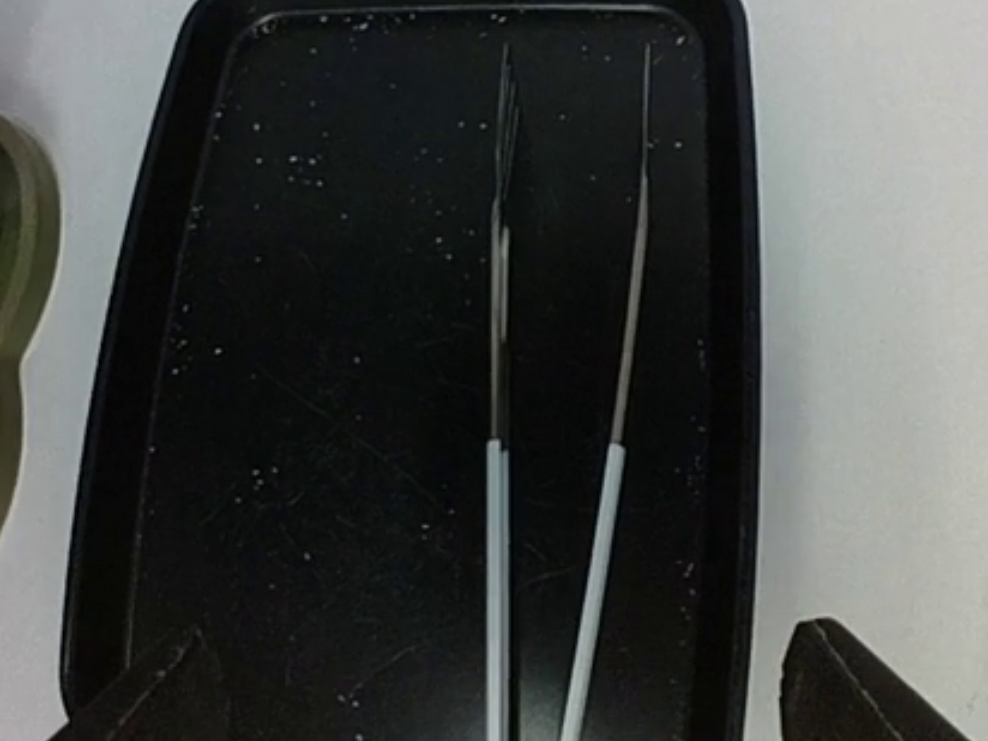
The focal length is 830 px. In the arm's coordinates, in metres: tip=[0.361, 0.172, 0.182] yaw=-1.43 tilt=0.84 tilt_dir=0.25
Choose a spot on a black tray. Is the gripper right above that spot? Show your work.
Black tray: at (281, 485)
Where the gripper would land: (571, 606)
Offset right in the image ≈ -0.104 m
Offset up in the image ≈ 0.043 m
Image right, in the arm's axes = (cos(yaw), sin(yaw)) = (cos(-1.43), sin(-1.43)) = (0.140, -0.990)
Image up, in the arm's axes = (-sin(yaw), cos(yaw)) = (0.990, 0.140)
Move = offset right × image right + offset up × image up = -0.104 × (0.140, -0.990) + 0.043 × (0.990, 0.140) = (0.028, 0.109) m
Target = tip + move = (0.361, 0.172) + (0.028, 0.109) = (0.389, 0.281) m
Length of the move = √(0.028² + 0.109²) = 0.113 m
Lined up (within 0.02 m)? 0.113 ≥ 0.02, so no
